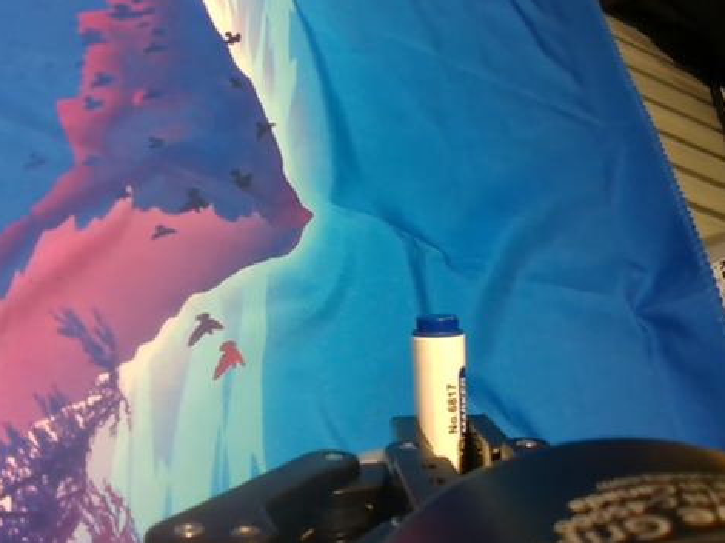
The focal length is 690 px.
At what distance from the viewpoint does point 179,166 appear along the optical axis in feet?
1.252

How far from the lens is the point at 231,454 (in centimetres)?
30.7

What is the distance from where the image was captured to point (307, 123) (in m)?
0.449

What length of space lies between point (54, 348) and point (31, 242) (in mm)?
55

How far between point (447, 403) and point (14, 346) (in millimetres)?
216

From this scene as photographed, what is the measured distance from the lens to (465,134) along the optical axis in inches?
20.88

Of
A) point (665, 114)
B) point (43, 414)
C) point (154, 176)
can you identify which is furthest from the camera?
point (665, 114)

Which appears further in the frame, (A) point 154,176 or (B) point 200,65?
(B) point 200,65

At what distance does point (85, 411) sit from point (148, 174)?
0.138 m

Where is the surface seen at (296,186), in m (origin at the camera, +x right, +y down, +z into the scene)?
(-0.039, -0.050, 0.413)

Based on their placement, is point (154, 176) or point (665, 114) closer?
point (154, 176)

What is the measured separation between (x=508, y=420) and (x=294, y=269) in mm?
147

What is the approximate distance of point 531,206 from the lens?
0.517 m

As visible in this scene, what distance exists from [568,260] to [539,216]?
0.040 meters

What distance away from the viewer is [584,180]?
569mm

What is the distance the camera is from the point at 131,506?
0.905ft

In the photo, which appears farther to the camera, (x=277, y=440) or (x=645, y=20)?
(x=645, y=20)

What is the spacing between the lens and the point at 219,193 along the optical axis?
385 millimetres

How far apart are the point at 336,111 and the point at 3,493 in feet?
1.017

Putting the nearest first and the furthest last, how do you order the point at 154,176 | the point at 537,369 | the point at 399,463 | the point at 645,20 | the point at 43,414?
the point at 399,463 → the point at 43,414 → the point at 154,176 → the point at 537,369 → the point at 645,20

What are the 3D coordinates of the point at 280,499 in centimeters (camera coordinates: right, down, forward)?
(-1.4, 3.8, 11.7)

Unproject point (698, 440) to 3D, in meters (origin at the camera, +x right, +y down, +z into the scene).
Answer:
(0.214, 0.108, 0.459)

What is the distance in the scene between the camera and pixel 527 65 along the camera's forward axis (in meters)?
0.632
